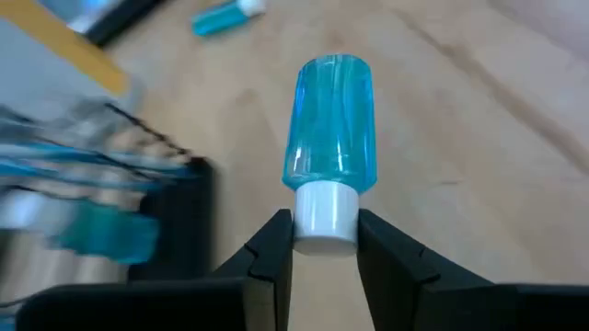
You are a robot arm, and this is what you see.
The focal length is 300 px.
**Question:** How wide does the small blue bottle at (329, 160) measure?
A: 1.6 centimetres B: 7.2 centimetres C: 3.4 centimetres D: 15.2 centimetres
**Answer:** C

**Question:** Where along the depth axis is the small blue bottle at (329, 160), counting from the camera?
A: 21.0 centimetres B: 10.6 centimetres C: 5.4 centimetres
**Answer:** B

